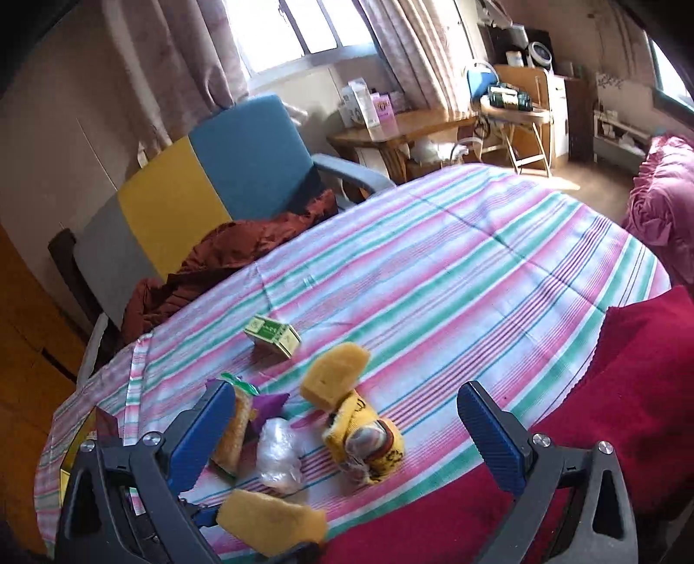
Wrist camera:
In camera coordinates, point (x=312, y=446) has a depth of 9.1 inches.
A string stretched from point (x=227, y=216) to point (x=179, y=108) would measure 22.5 inches.
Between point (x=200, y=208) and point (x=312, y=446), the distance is 36.8 inches.
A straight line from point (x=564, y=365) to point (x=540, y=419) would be 2.5 inches long.
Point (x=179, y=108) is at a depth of 28.4 inches.
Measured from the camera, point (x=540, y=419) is 6.7 inches away.
